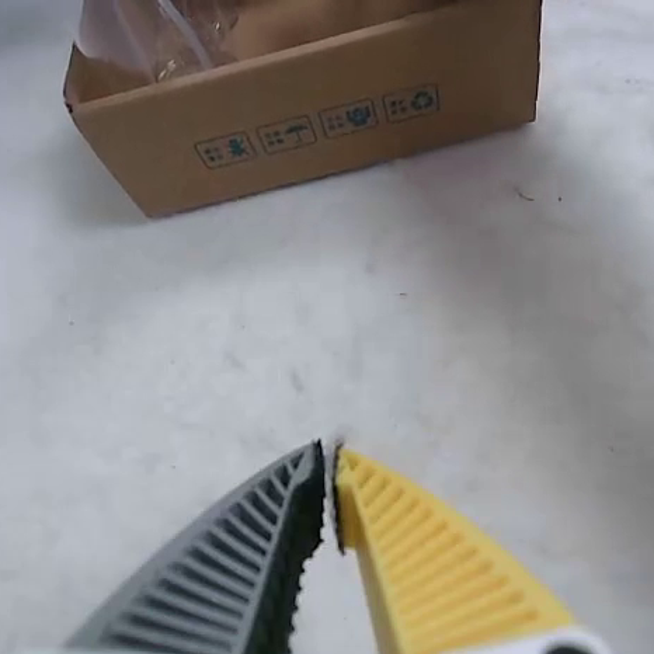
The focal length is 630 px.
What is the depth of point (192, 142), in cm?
25.3
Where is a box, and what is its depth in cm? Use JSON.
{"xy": [310, 100], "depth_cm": 24.2}
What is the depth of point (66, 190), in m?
0.310
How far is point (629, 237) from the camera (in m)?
0.219
